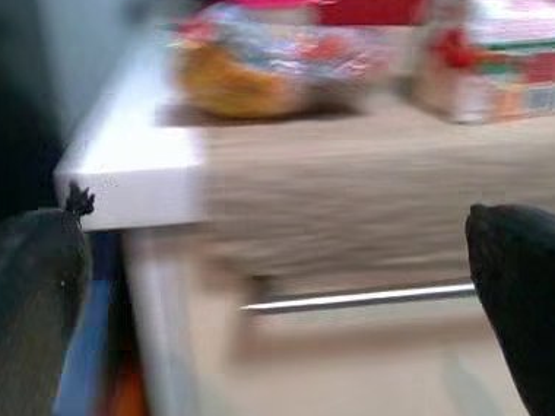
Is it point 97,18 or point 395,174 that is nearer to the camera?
point 395,174

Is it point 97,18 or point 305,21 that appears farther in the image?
point 97,18

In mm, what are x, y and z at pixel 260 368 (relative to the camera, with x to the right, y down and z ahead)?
(-12, 107, 407)

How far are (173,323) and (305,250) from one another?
0.10 m

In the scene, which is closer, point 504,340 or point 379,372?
point 504,340

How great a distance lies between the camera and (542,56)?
334mm

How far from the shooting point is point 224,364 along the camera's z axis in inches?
15.83

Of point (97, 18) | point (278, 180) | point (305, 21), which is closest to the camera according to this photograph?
point (278, 180)

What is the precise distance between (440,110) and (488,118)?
2.7 centimetres

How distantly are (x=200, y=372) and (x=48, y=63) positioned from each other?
53.1cm

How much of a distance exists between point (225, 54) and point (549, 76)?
18.3 cm

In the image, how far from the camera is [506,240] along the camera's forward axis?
9.3cm

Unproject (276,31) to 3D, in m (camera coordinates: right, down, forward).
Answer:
(-0.001, -0.103, 0.343)

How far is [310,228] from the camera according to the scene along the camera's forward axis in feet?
1.10

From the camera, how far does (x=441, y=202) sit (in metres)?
0.33

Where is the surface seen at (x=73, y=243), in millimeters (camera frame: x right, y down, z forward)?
(-32, 5, 91)

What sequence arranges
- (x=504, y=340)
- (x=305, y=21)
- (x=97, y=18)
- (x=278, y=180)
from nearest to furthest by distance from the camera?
1. (x=504, y=340)
2. (x=278, y=180)
3. (x=305, y=21)
4. (x=97, y=18)

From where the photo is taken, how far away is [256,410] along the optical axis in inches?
16.80

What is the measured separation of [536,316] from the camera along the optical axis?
8.5 centimetres

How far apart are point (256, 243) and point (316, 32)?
0.427 ft

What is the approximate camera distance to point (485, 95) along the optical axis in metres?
0.34

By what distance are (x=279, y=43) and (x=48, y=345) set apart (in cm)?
28.4

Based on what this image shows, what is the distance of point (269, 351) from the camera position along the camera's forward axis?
1.311 feet
